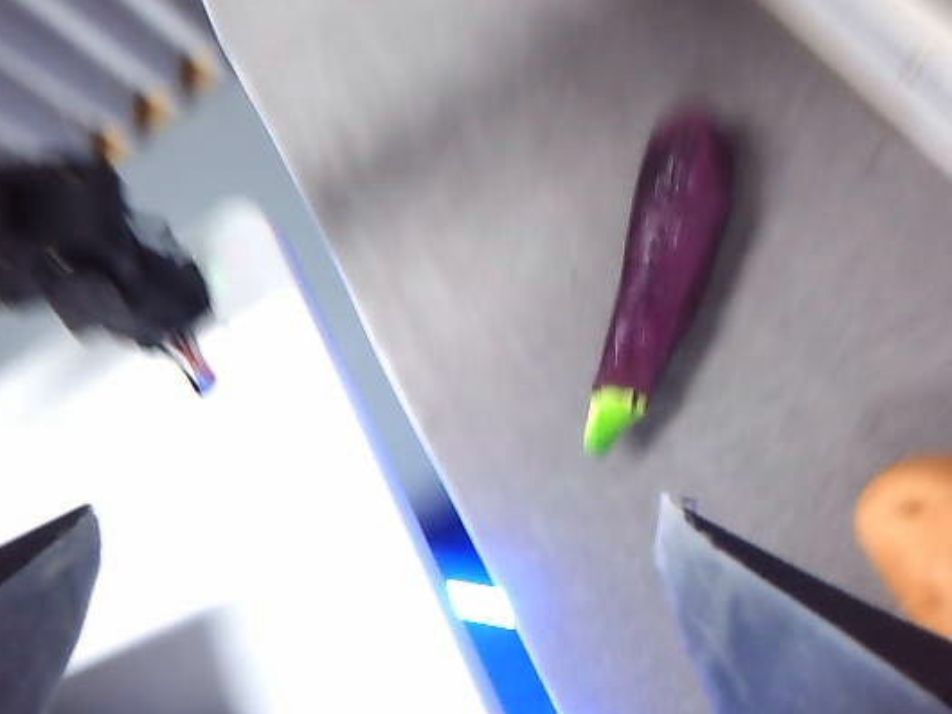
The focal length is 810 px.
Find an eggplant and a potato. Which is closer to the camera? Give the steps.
Eggplant: at (682, 200), depth ≈ 36.7 cm
Potato: at (906, 504), depth ≈ 29.1 cm
Comparison: 29.1 < 36.7
Closer: potato
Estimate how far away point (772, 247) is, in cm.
37.9
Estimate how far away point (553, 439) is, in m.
0.40
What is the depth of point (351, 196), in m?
0.49
